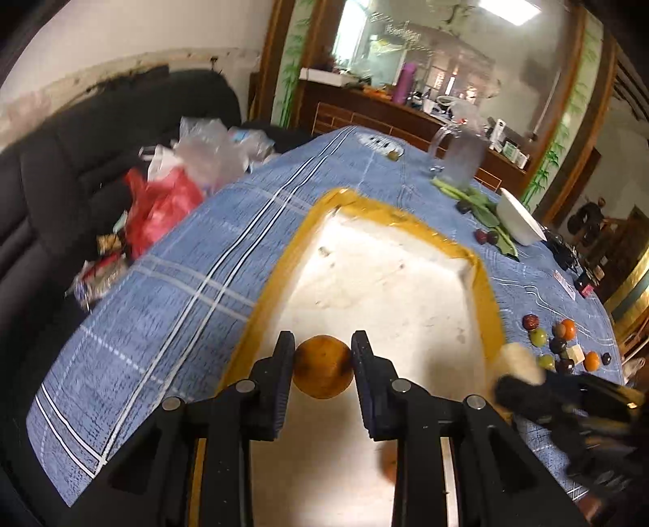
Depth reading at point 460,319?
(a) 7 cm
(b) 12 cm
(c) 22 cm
c
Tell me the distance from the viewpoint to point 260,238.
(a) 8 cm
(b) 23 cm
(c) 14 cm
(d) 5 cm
b
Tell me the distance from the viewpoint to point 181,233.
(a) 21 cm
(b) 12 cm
a
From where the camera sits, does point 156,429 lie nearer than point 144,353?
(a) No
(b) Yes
b
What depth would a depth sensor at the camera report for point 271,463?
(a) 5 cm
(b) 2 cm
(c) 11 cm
c
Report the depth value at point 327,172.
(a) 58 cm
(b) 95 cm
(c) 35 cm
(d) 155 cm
c
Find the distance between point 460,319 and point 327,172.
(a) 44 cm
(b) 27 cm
b
